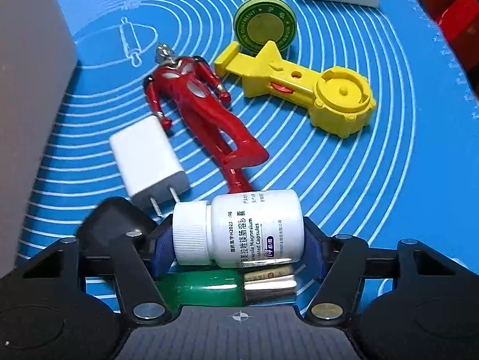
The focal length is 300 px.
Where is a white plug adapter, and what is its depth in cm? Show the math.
Location: (146, 161)
Opposite edges: (121, 177), (174, 151)
Size in the image = √((174 − 121)² + (177 − 151)²) = 59 px
True size ≈ 3.4 cm
Distance = focal length × true size ÷ size in the image = 300 × 3.4 ÷ 59 = 17.3 cm
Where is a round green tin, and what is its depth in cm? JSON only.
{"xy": [264, 25], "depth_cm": 21.0}
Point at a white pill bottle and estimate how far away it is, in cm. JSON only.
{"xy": [242, 227], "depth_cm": 11.9}
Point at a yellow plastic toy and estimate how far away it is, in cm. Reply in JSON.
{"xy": [298, 83], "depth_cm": 19.2}
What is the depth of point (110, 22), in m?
0.274
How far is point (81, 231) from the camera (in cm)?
14.5
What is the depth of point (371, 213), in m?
0.166
